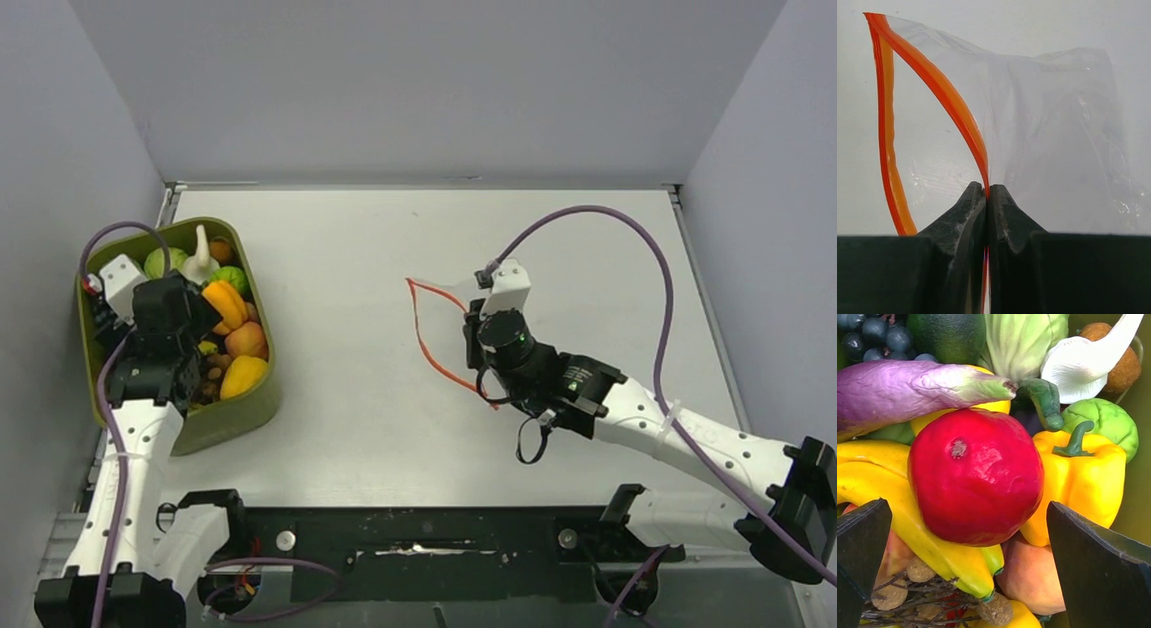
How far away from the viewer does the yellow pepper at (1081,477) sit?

167 mm.

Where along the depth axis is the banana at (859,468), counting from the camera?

180 mm.

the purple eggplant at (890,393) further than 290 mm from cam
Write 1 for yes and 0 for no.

0

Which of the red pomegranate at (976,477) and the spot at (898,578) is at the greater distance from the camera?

The spot at (898,578).

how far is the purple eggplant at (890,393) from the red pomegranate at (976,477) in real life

66 mm.

